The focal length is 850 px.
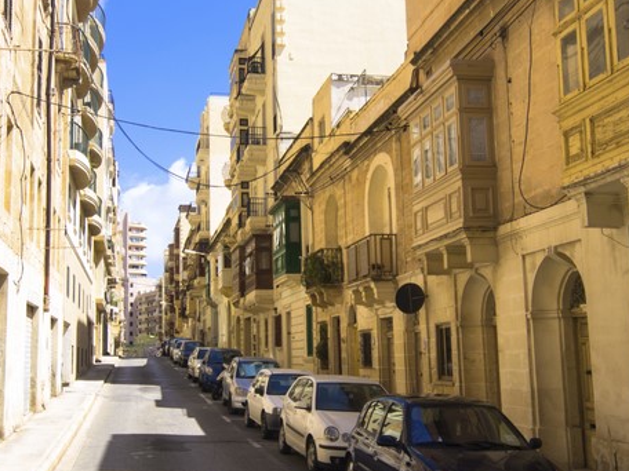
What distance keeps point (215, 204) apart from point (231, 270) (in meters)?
18.3

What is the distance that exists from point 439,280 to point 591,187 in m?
7.37

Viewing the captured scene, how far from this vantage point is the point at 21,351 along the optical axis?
20.1 meters

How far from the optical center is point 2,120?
51.7ft

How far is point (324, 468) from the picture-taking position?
13695mm

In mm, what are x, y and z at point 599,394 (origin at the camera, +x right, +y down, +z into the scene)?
(3771, 2108, 11236)

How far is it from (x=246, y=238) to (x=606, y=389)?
3220cm

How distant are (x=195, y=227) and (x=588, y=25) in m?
70.2

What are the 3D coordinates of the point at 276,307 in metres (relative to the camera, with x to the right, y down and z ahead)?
(-1.67, 3.19, 37.80)

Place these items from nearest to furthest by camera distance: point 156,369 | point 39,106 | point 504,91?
point 504,91, point 39,106, point 156,369

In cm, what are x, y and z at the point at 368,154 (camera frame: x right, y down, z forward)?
(149, -221, 2325)

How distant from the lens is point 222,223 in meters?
55.8

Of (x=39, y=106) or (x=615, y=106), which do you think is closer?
(x=615, y=106)

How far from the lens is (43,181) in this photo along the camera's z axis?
24660mm

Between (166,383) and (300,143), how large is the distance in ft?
43.8

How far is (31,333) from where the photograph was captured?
2305 cm

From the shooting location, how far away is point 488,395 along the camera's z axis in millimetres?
15671

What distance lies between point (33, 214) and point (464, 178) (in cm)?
1271

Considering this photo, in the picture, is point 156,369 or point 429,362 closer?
point 429,362

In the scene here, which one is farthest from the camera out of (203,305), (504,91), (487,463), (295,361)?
(203,305)

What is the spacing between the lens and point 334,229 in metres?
28.0

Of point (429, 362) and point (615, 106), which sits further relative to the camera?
point (429, 362)

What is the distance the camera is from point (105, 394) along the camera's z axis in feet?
104
